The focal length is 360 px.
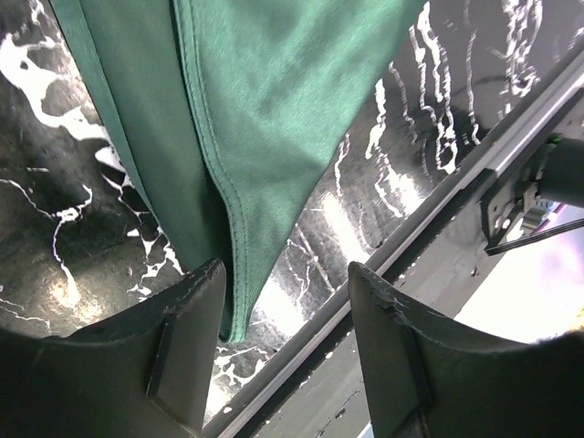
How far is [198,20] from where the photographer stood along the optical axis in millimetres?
140

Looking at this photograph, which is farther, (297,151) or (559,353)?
(297,151)

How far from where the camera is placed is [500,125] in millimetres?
312

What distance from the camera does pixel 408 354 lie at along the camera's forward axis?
7.8 centimetres

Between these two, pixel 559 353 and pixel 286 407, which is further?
pixel 286 407

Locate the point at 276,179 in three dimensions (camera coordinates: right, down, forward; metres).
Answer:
(-0.008, -0.022, 0.179)

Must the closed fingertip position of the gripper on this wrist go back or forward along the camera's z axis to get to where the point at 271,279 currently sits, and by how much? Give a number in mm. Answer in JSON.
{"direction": "forward", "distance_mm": 58}

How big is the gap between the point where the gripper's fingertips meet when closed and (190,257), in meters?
0.052

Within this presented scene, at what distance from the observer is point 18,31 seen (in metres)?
0.111

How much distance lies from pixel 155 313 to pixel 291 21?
0.464 feet

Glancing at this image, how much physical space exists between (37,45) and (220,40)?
2.54 inches

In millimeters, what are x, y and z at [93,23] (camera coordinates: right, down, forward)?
(-68, -68, 121)

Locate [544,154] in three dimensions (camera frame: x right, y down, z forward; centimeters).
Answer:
(24.0, -6.5, 33.6)

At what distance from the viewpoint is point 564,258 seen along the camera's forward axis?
0.527 metres

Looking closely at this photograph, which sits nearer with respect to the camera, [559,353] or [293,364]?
[559,353]

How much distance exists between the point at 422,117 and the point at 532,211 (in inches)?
9.93

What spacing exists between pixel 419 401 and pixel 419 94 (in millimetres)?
208

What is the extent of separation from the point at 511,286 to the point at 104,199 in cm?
46.0

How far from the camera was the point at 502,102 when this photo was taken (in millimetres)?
295

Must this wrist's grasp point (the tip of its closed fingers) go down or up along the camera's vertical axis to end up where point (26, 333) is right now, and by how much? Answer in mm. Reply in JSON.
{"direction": "down", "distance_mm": 25}

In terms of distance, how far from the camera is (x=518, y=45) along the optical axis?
11.09 inches

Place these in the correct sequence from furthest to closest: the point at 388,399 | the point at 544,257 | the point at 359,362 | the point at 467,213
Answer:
1. the point at 544,257
2. the point at 467,213
3. the point at 359,362
4. the point at 388,399

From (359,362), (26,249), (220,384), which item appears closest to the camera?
(26,249)

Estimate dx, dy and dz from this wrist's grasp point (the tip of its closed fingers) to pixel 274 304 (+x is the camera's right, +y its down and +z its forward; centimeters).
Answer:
(-1.0, 3.0, 6.6)

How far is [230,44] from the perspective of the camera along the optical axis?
5.91 inches

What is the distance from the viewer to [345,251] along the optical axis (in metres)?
0.238

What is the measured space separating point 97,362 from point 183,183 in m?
0.117
